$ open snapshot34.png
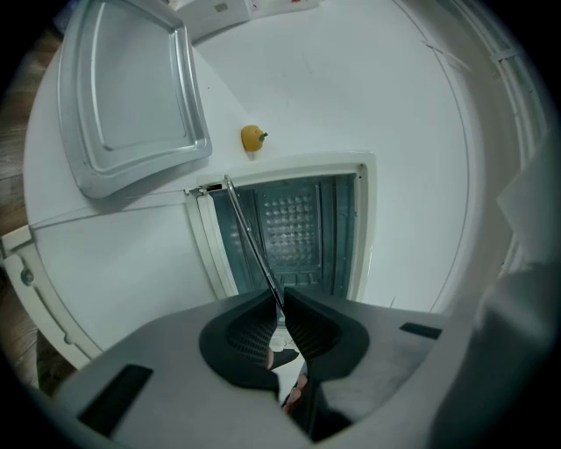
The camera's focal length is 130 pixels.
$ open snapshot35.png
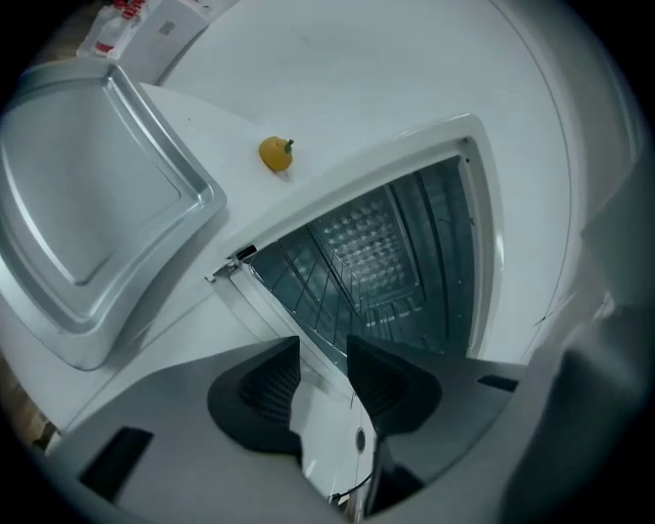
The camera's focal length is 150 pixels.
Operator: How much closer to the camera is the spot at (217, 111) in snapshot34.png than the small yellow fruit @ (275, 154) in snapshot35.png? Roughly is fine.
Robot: 8 centimetres
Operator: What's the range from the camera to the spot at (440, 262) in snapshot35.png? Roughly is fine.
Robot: roughly 18 centimetres
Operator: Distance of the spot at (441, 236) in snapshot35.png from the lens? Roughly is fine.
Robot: roughly 16 centimetres
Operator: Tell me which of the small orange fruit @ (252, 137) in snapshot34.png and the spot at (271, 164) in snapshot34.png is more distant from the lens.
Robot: the small orange fruit @ (252, 137) in snapshot34.png
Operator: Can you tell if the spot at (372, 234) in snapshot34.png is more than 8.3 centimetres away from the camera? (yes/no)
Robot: yes
